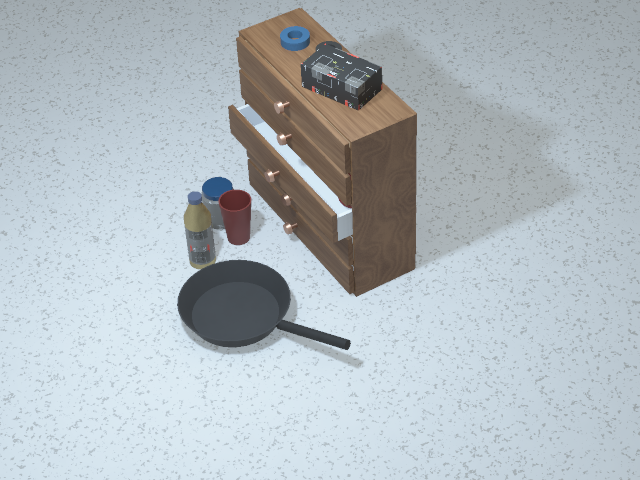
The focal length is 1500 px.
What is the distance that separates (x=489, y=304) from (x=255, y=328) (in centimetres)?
49.8

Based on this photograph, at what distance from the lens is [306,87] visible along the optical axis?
304.2cm

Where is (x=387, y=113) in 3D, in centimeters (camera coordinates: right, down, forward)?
(13.4, -25.1, 297.8)

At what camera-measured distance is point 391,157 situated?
300.7 cm

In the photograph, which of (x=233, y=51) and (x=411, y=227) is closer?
(x=411, y=227)

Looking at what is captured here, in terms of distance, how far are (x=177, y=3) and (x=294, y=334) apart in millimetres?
1274

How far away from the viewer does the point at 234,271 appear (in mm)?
3248

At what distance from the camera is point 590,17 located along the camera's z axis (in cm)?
392.4

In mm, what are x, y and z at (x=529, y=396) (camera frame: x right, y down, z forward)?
(418, 312, 2992)

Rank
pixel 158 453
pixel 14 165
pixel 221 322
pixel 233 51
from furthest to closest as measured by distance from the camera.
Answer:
pixel 233 51
pixel 14 165
pixel 221 322
pixel 158 453

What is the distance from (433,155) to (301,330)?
68.0cm

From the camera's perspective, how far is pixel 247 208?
3.271 metres

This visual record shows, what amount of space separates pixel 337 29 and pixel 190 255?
0.936 m

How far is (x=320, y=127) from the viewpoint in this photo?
117.76 inches

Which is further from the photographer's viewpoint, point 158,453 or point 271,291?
point 271,291

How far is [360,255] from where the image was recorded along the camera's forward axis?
10.292 ft

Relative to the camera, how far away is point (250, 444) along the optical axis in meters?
2.930
